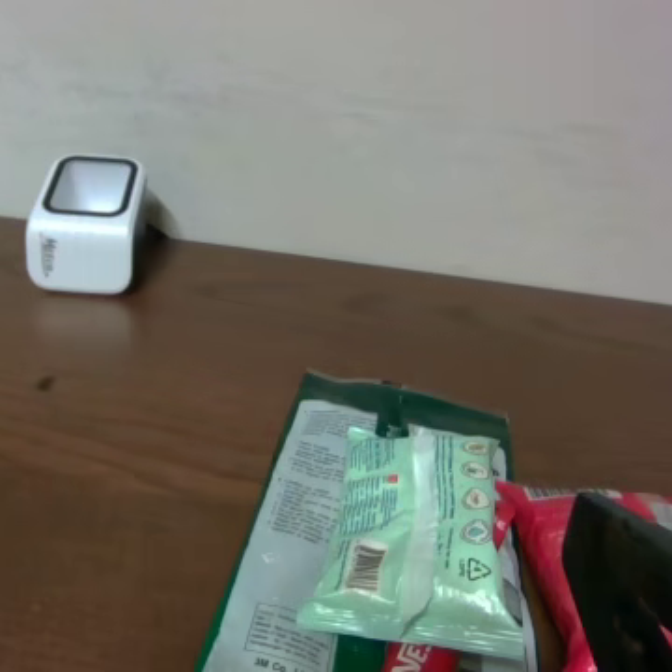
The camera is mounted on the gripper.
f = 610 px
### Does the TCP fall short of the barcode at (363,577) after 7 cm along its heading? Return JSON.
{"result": true}

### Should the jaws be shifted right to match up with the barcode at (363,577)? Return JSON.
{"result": true}

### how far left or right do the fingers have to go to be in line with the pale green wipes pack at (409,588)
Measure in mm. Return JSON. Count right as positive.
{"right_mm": 65}

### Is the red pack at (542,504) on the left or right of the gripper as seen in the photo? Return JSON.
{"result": "right"}

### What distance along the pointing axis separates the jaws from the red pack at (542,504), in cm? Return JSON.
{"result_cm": 17.1}

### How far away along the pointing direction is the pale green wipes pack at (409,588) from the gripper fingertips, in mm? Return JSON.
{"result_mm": 109}

